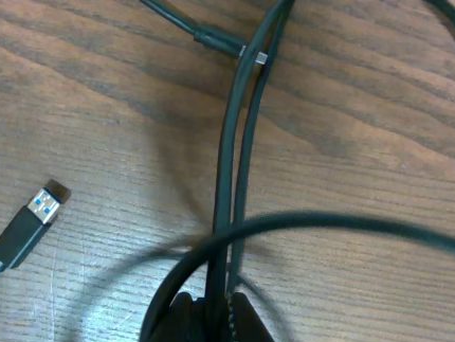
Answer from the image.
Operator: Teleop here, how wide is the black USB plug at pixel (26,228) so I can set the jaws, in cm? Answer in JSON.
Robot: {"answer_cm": 1.6}
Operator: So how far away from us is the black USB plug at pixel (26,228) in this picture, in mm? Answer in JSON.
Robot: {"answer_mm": 163}
